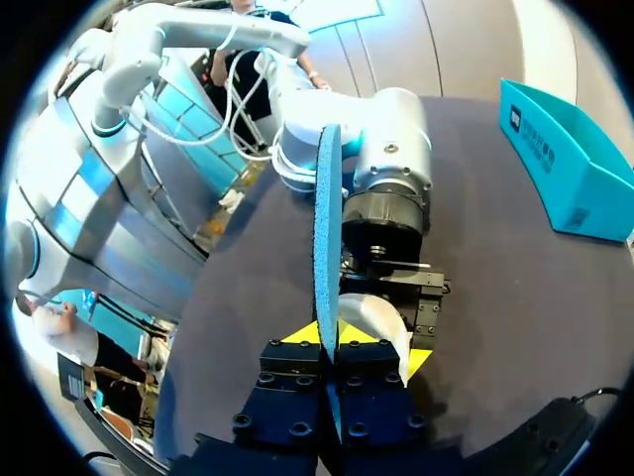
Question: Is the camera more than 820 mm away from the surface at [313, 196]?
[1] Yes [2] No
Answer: 2

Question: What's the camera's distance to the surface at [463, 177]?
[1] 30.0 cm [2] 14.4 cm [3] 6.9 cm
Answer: 1

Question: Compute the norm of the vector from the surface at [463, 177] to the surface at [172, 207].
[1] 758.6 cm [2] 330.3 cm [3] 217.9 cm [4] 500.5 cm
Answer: 3

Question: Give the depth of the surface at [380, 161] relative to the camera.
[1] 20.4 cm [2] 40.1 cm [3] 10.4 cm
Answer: 1

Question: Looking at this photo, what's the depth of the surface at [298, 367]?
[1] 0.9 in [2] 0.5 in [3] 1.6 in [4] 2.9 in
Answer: 4

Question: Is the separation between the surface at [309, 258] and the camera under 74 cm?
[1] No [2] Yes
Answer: 2

